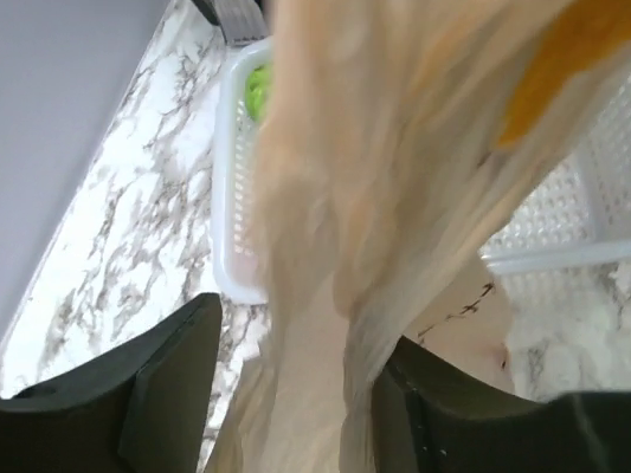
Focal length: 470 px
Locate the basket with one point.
(x=237, y=200)
